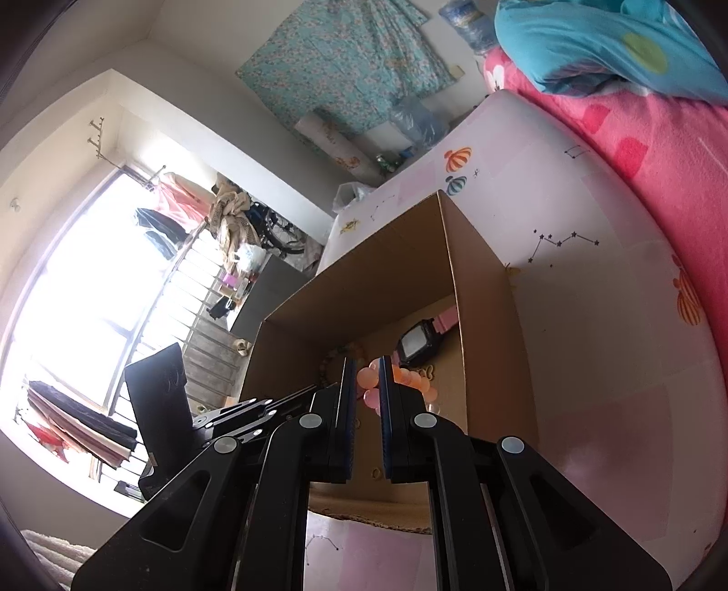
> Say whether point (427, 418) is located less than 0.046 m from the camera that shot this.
Nope
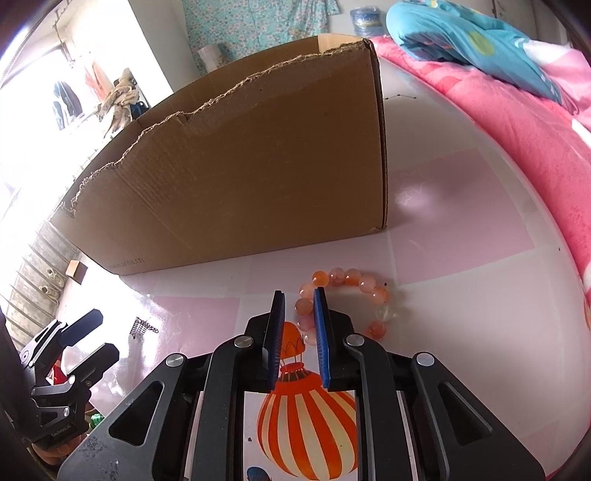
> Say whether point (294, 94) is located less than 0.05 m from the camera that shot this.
Nope
